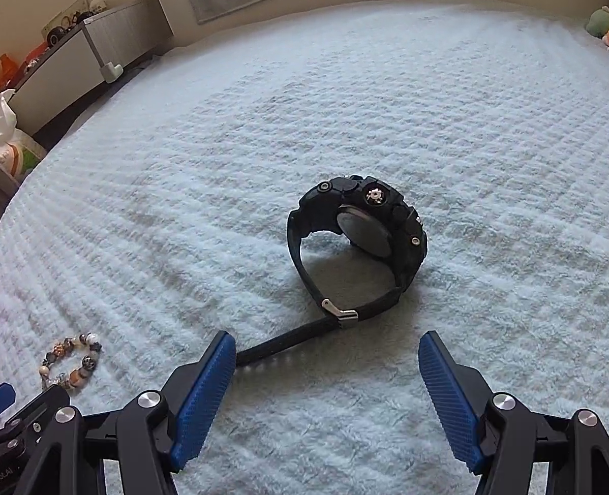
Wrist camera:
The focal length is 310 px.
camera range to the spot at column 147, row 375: 15.4 centimetres
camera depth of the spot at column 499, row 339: 12.0 centimetres
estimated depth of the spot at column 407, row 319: 14.1 centimetres
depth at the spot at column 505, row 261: 14.4 centimetres
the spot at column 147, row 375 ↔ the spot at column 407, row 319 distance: 14.8 centimetres
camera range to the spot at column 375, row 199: 13.5 centimetres
